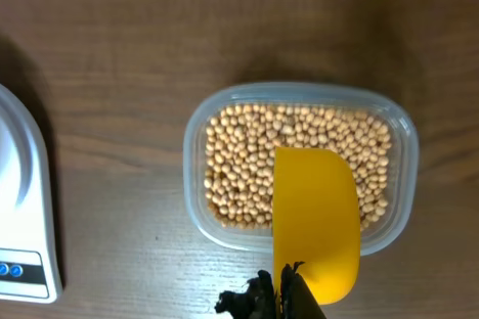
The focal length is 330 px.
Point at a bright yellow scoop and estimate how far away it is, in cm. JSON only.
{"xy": [316, 233], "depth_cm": 11.7}
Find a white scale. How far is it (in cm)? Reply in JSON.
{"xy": [0, 266], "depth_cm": 32.2}
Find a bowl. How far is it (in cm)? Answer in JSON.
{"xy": [275, 92], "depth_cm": 22.8}
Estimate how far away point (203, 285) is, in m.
0.34
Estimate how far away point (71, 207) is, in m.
0.32
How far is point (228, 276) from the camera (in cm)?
33.2
